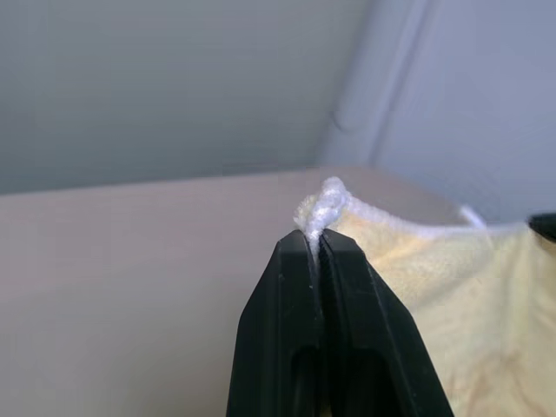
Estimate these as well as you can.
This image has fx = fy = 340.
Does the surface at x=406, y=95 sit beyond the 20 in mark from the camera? Yes
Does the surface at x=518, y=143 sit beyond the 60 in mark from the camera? No
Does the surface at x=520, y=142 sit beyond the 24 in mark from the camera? Yes
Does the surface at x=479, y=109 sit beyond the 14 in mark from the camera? Yes
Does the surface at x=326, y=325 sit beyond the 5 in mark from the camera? No
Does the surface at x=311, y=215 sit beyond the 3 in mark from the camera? Yes
